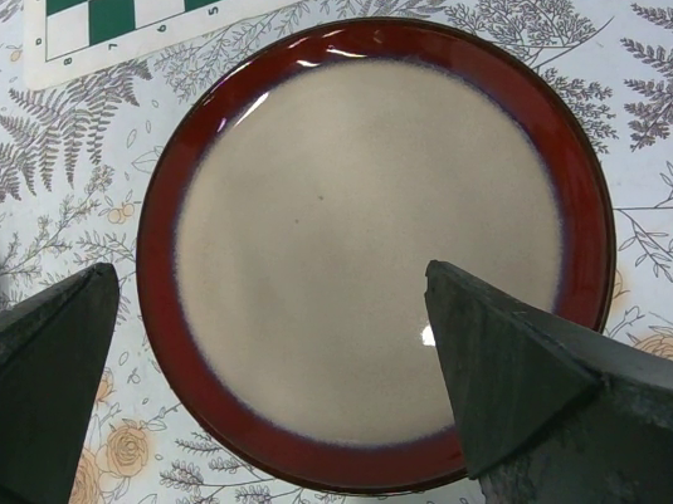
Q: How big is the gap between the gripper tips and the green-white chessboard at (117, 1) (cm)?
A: 29.1
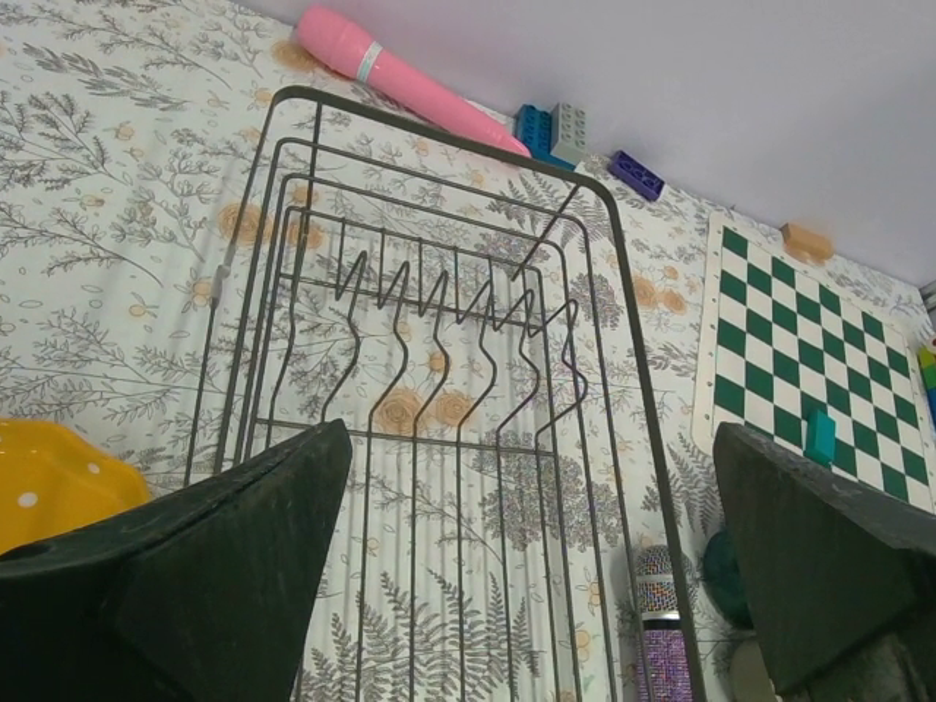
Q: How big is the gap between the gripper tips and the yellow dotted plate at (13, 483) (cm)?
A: 31.9
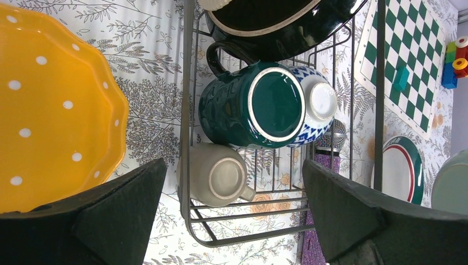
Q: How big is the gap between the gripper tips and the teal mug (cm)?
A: 7.6
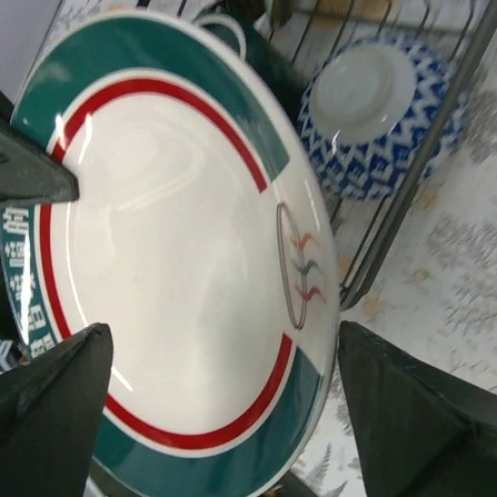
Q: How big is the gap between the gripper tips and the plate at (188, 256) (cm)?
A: 5.9
